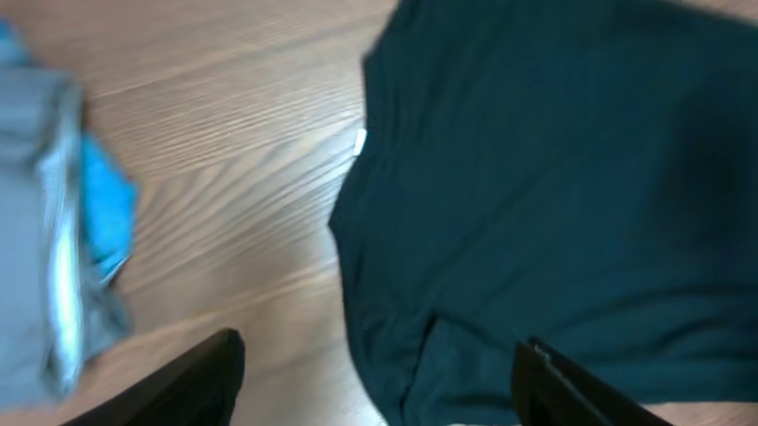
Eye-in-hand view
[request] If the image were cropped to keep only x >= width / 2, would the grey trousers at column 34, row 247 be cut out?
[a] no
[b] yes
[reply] [b]
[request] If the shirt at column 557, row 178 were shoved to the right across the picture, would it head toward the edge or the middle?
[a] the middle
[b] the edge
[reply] [b]
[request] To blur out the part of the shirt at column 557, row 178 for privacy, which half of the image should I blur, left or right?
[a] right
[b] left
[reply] [a]
